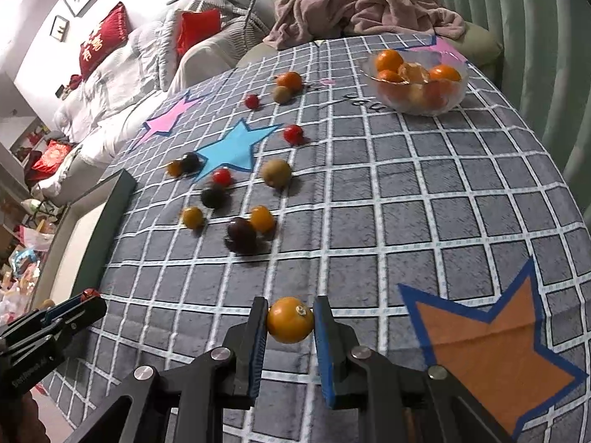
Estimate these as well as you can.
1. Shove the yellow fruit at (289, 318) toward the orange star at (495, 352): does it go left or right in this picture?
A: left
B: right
B
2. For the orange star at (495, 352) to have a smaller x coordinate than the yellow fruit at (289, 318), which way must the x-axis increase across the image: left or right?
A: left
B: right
A
